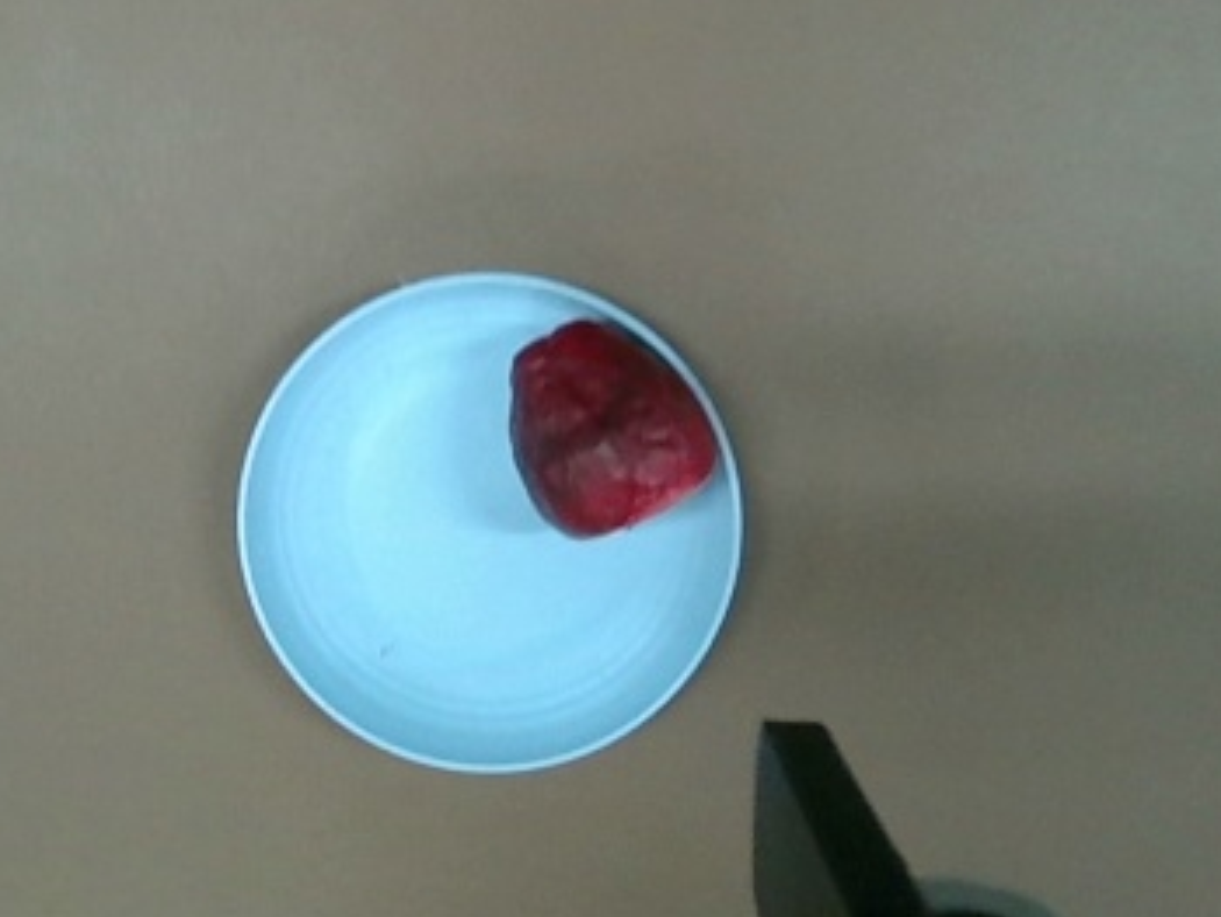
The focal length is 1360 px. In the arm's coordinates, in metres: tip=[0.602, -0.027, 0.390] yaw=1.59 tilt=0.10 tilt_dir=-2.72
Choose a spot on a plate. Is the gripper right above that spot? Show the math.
Plate: at (476, 639)
Going straight down, the gripper lands at: (460, 444)
Gap right in the image ≈ 0.005 m
Gap up in the image ≈ -0.081 m
Image right, in the arm's axes = (cos(yaw), sin(yaw)) = (cos(1.59), sin(1.59)) = (-0.019, 1.000)
Image up, in the arm's axes = (-sin(yaw), cos(yaw)) = (-1.000, -0.019)
Move = gap right × image right + gap up × image up = 0.005 × (-0.019, 1.000) + (-0.081) × (-1.000, -0.019) = (0.081, 0.007) m
Target = tip + move = (0.602, -0.027) + (0.081, 0.007) = (0.683, -0.020) m
Distance to move = √(0.081² + 0.007²) = 0.081 m
Lined up (within 0.02 m)? 0.081 ≥ 0.02, so no
